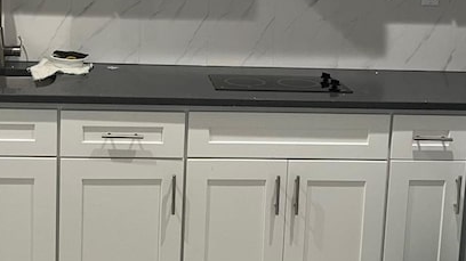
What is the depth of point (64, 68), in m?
2.825
